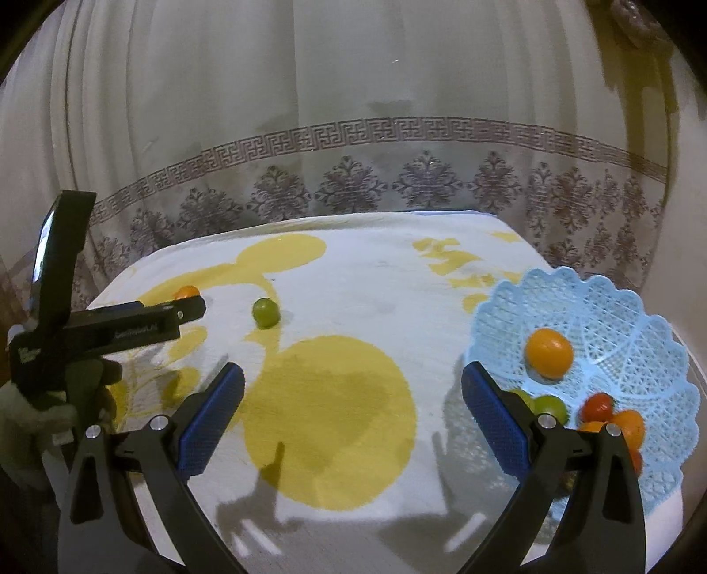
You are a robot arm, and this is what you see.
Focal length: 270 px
In the photo, the green tomato seen at (266, 311) appears, relative to the small orange fruit seen at (548, 351), more to the left.
Left/right direction to push the green tomato seen at (266, 311) to the blue lattice basket seen at (553, 297): right.
the small orange fruit seen at (548, 351) is the destination; in depth from the camera, the green tomato seen at (266, 311) goes closer
